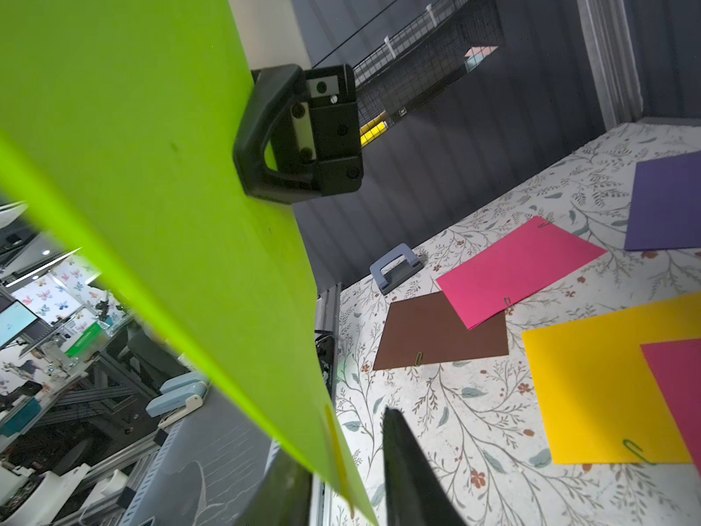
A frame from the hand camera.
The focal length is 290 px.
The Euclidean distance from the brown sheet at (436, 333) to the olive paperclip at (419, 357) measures 4.7 cm.
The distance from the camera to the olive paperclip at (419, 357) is 44.7 cm.
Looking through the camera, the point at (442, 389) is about 38.6 cm away.
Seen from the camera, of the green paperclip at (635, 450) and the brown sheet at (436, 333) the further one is the brown sheet.
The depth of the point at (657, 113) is 56.3 cm.
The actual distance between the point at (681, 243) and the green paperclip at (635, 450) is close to 24.7 cm.
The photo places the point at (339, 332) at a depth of 63.1 cm.
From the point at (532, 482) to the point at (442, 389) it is 13.2 cm.
